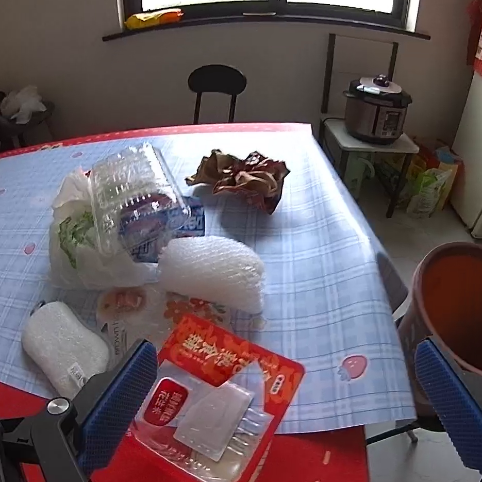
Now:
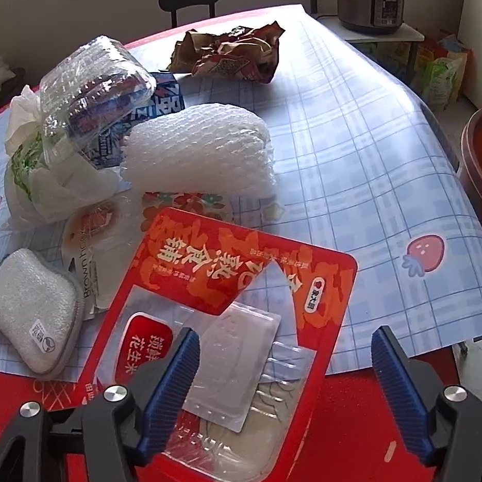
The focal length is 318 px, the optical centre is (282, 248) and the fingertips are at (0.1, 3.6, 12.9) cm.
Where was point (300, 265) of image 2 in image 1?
[271, 366]
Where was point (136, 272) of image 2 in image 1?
[167, 352]
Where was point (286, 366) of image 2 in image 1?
[253, 424]
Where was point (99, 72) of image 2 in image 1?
[148, 189]
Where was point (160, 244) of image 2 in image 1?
[185, 337]
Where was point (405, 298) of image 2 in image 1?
[336, 393]
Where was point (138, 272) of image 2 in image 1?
[169, 352]
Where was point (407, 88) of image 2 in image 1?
[373, 238]
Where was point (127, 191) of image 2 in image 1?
[154, 284]
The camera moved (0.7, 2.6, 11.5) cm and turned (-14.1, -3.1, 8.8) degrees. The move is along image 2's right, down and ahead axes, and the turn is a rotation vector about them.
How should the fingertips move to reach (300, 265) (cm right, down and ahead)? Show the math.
Match in image 1: (271, 366)
Lens distortion: too large to triangulate
Depth ~ 16.1 cm
Right of the camera = (x - centre x) * depth / focal length = (300 - 282) * 16.1 / 318 = 0.9 cm
Down from the camera = (y - centre y) * depth / focal length = (265 - 248) * 16.1 / 318 = 0.9 cm
Offset = (right, down, depth) - fingertips = (0.9, 0.9, 16.1) - (0.1, 3.6, 12.9) = (0.8, -2.7, 3.2) cm
Between the fingers? no
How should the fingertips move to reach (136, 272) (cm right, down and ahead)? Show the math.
Match in image 1: (167, 352)
Lens distortion: large, but it mostly cancels out here
Without the rotation = (167, 352) rotated by (14.1, 3.1, -8.8) degrees = (202, 283)
Shift in x = 202 - 136 = 66 px
Pixels from centre = 202 - 282 = -80 px
Depth = (focal length * move right - pixels from centre * move ahead) / shift = (318 * 0.7 - (-80) * 11.5) / 66 = (222.6 - (-920)) / 66 = 1142.6 / 66 = 17.3 cm
Right of the camera ~ -8.6 cm
Down from the camera ~ 1.4 cm
Offset = (right, down, depth) - fingertips = (-8.6, 1.4, 17.3) - (0.1, 3.6, 12.9) = (-8.7, -2.2, 4.4) cm
Between the fingers? no
